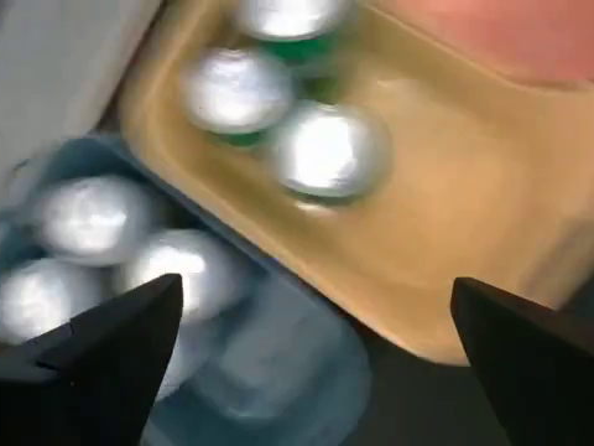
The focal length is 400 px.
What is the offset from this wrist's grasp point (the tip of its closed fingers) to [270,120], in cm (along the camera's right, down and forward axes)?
(-2.2, -8.1, 13.1)

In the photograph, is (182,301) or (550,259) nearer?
(182,301)

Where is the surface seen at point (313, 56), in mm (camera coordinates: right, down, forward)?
(10, -102, 246)

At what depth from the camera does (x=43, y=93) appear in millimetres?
429

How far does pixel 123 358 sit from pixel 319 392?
0.823 feet

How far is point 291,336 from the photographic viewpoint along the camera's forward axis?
31.7 cm

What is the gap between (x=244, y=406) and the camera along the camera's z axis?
321mm

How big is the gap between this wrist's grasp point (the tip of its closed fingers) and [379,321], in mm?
134

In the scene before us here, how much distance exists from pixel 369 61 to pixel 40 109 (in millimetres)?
357

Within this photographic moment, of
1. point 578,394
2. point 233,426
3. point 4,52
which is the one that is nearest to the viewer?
point 578,394

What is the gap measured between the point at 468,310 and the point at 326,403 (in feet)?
0.69

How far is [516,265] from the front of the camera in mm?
282

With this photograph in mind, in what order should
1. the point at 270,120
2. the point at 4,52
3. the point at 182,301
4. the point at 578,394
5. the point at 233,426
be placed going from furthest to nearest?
the point at 4,52 → the point at 233,426 → the point at 270,120 → the point at 182,301 → the point at 578,394

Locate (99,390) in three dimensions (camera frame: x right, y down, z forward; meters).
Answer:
(-0.034, 0.029, 0.066)

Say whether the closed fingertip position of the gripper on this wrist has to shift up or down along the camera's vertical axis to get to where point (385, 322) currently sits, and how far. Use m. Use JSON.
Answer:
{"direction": "down", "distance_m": 0.037}

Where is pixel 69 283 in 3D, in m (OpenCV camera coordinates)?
(-0.159, 0.042, 0.272)

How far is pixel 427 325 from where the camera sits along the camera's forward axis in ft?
0.75

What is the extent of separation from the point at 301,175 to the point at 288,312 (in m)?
0.13

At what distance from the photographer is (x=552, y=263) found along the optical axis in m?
0.25

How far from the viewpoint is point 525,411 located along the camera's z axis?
0.08 meters

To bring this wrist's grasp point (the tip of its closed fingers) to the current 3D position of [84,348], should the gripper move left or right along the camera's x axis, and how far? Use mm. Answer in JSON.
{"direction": "left", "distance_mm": 40}

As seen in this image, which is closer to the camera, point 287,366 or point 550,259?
point 550,259

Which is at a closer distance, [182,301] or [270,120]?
[182,301]

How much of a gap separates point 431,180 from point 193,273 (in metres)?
0.20

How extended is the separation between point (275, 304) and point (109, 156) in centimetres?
16.4

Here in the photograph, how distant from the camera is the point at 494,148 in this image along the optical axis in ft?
1.05

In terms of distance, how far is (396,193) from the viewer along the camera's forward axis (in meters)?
0.34
